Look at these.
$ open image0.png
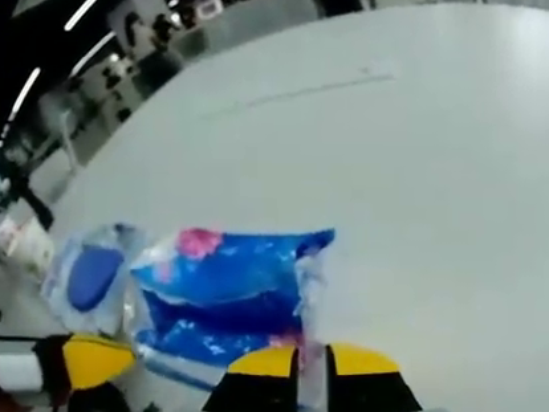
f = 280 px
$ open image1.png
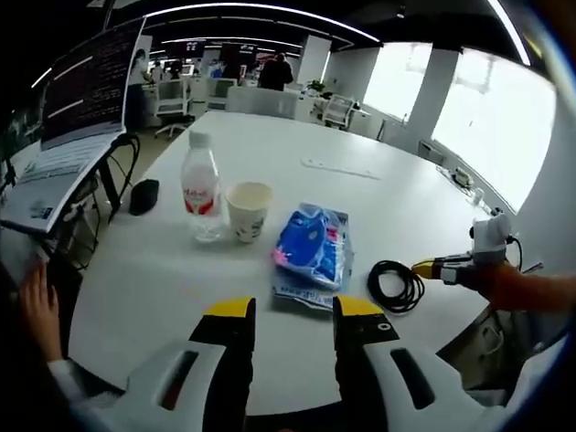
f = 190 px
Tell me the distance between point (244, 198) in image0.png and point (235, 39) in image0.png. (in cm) 95.7
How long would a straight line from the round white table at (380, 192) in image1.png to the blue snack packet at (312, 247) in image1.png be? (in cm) 39.5
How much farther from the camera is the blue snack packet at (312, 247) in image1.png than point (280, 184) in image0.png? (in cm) 6.0
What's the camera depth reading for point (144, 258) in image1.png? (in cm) 23.5
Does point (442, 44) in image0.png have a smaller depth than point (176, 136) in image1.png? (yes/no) Yes.
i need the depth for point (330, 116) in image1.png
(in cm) 308.4
